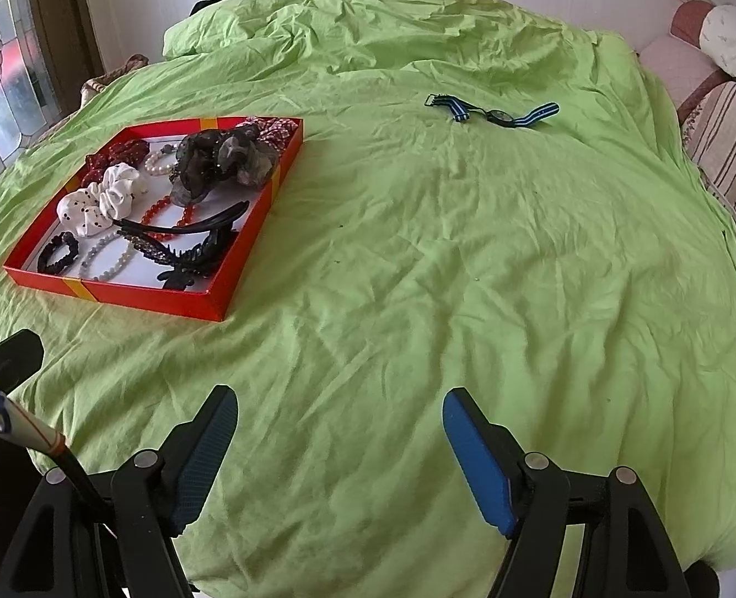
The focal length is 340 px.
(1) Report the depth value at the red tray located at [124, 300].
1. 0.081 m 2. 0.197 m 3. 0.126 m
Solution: 2
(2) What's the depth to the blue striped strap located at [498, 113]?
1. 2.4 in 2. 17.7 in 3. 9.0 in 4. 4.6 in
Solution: 2
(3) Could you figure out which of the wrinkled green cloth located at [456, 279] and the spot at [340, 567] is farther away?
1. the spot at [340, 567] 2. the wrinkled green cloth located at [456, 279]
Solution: 2
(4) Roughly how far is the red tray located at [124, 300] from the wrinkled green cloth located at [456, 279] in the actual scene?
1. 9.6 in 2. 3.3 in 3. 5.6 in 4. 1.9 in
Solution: 1
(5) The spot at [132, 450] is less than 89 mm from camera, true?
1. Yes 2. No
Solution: 2
